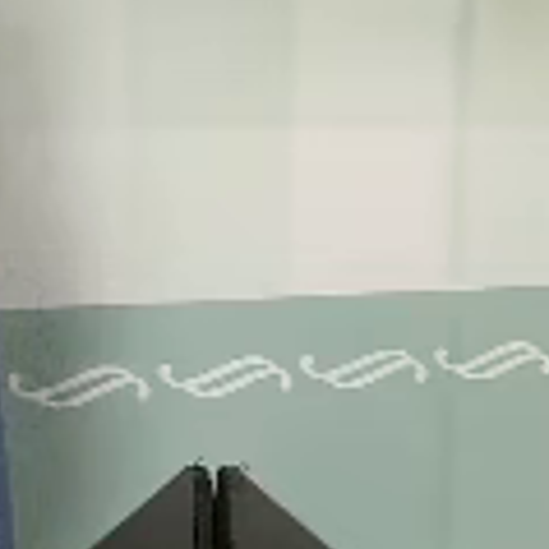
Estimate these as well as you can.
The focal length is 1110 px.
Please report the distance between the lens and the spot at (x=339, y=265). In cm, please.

It's about 26.9 cm away.

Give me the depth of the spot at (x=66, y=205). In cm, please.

24.8 cm.

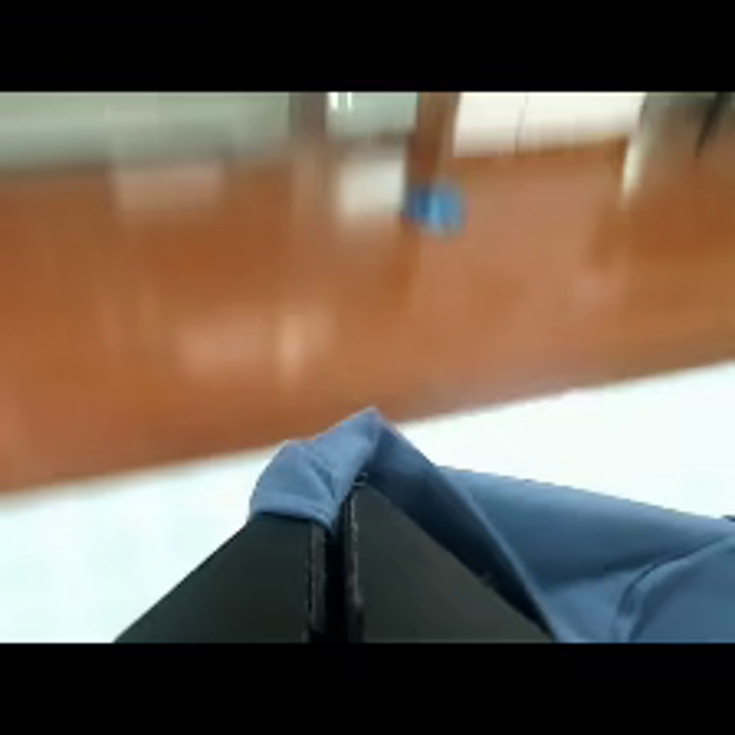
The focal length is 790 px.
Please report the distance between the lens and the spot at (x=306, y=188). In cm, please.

It's about 126.9 cm away.

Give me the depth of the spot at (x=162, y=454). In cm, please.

82.5 cm.

